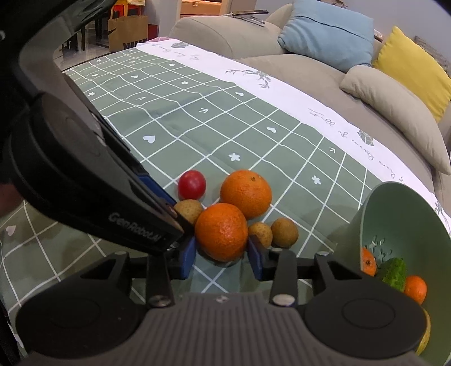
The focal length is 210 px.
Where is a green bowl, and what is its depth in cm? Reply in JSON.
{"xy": [395, 223], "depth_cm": 17.8}
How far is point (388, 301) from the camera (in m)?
0.045
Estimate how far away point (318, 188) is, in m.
0.242
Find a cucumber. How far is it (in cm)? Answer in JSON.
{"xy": [392, 272], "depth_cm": 13.7}
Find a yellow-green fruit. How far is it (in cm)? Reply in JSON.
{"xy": [259, 229], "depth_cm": 16.9}
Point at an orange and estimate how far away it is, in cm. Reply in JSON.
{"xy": [221, 226], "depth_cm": 13.3}
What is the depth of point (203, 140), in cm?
25.6
